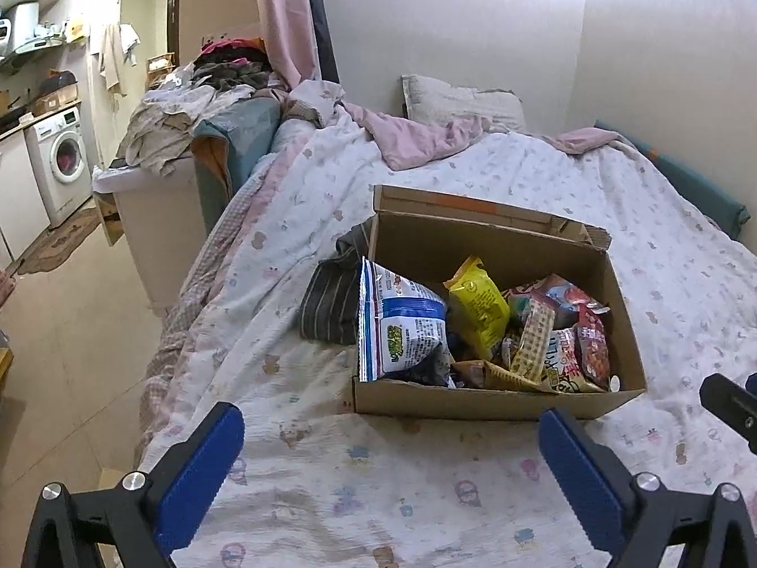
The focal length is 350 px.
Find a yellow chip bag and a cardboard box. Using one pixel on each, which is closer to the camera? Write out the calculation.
Yellow chip bag: at (479, 310), depth ≈ 32.7 cm
Cardboard box: at (423, 234), depth ≈ 36.7 cm
Compare the depths: 32.7 < 36.7
Answer: yellow chip bag
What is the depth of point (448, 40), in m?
1.307
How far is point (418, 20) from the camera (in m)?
1.227
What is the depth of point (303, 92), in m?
0.787
